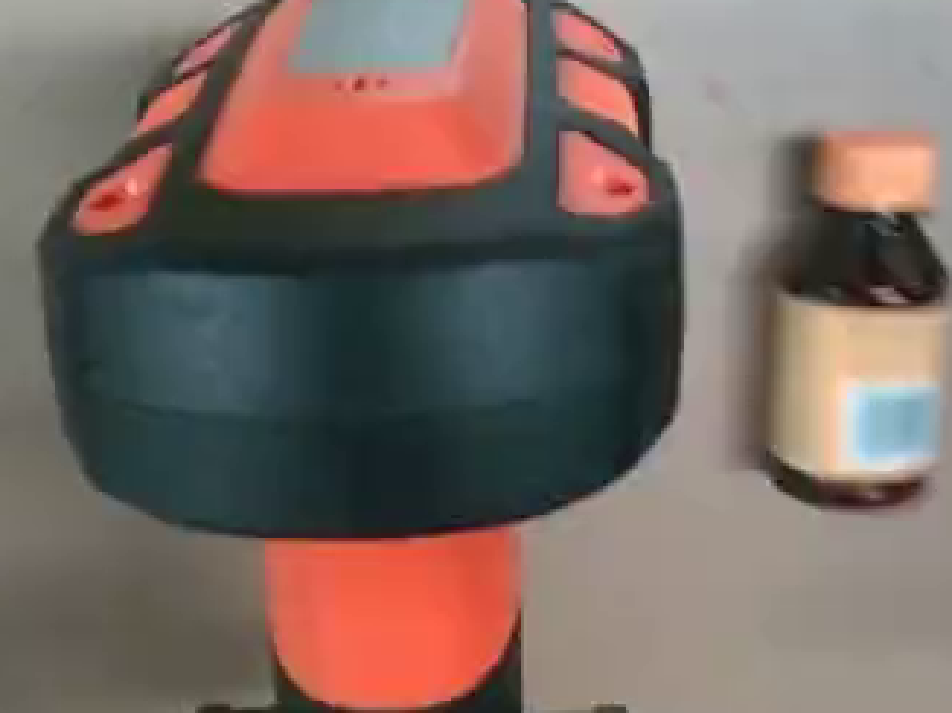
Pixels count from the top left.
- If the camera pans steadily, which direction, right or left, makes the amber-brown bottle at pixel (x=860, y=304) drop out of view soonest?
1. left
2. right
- 1.
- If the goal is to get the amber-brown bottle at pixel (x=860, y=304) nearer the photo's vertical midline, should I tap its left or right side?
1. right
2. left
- 1.
